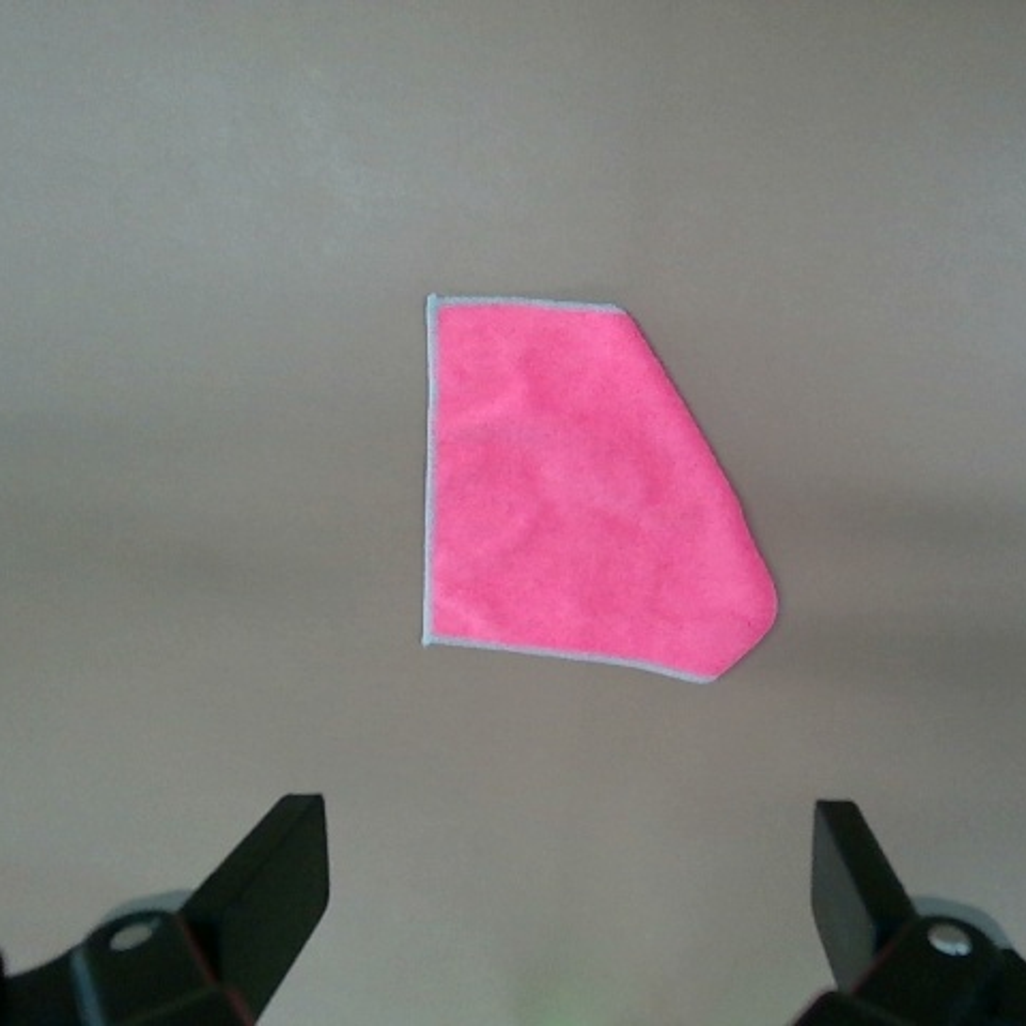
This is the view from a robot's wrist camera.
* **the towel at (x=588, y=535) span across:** 20 centimeters
